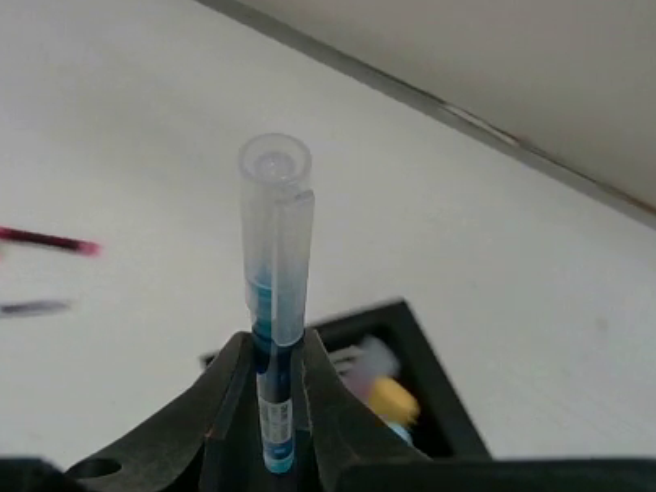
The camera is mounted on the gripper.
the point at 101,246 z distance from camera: 50.6 centimetres
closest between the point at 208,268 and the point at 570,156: the point at 208,268
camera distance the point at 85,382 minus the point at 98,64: -23.3 centimetres
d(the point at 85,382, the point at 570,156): 45.6 centimetres
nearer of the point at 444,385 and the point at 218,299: the point at 444,385
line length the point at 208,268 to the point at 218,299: 3.1 centimetres
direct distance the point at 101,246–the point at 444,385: 32.1 centimetres
